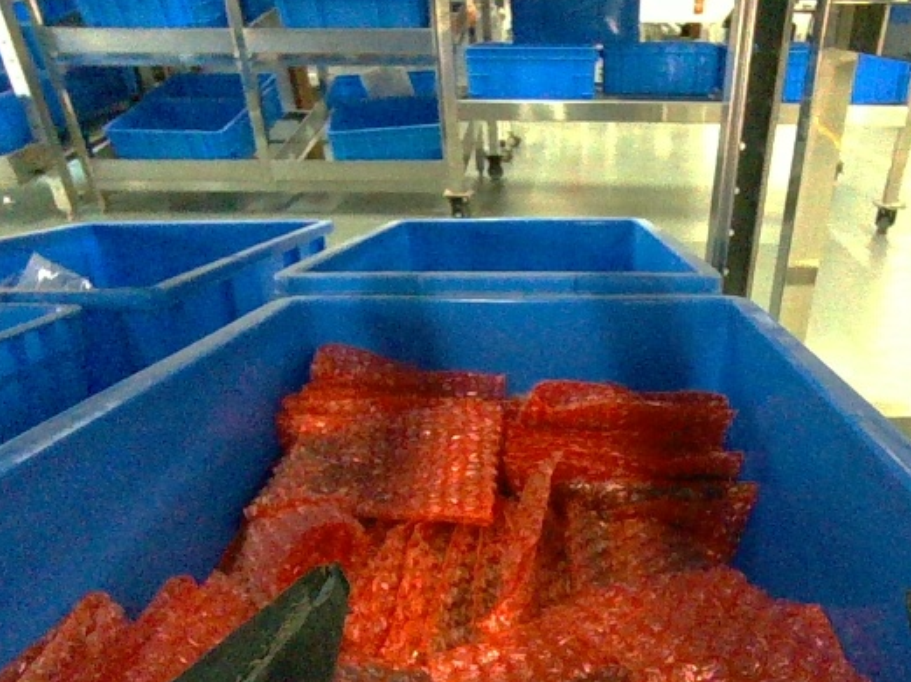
Prompt: Relative to the hand, does the tall blue crate at (126, 494) fall on the left or right?
Response: Left

Prompt: How far should I advance the hand so its fingertips are level with the tall blue crate at (126, 494) (cm)?
Response: Approx. 18 centimeters

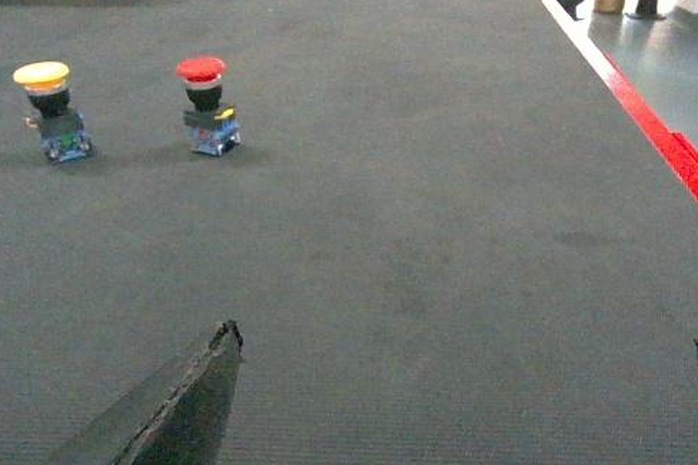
Prompt: Relative to the hand, does the dark conveyor belt at (467, 273) fall on the left or right?
Response: Right

Prompt: How far should I advance the hand so its fingertips are level with the dark conveyor belt at (467, 273) (cm)?
Response: Approx. 23 centimeters

